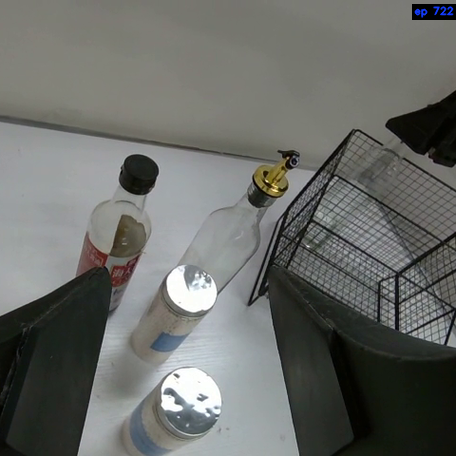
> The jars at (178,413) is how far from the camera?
31.0 cm.
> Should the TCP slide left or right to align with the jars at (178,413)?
Left.
